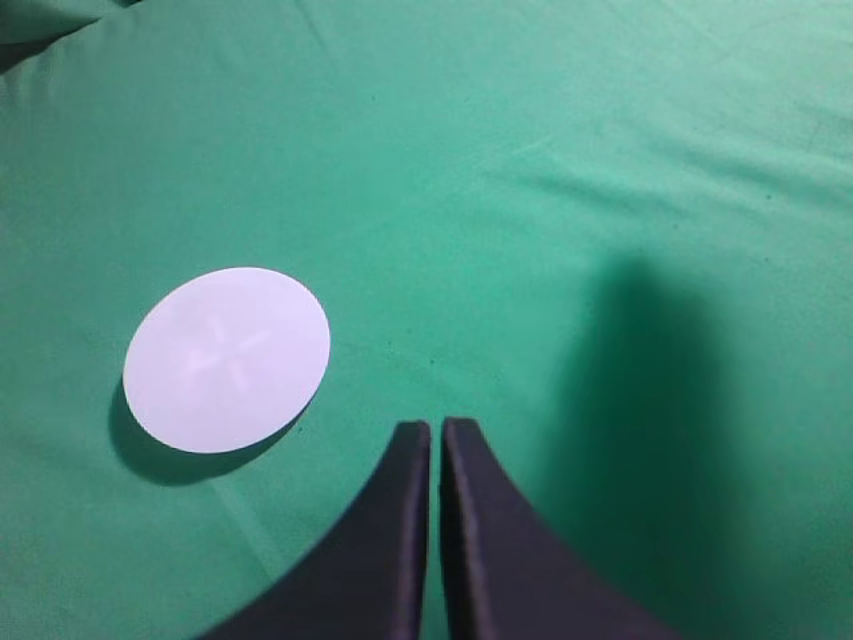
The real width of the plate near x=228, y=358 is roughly 120 mm.
